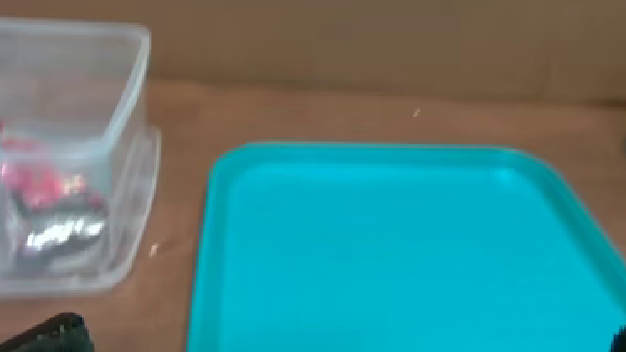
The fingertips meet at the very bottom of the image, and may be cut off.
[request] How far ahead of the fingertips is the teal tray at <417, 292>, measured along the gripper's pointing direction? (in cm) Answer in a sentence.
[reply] For the fingertips to be even with the teal tray at <417, 292>, the arm must advance 22.2cm.
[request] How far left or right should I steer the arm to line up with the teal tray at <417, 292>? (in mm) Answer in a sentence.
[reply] Lining my fingers up with the teal tray at <417, 292> takes a sideways move of 42mm right.
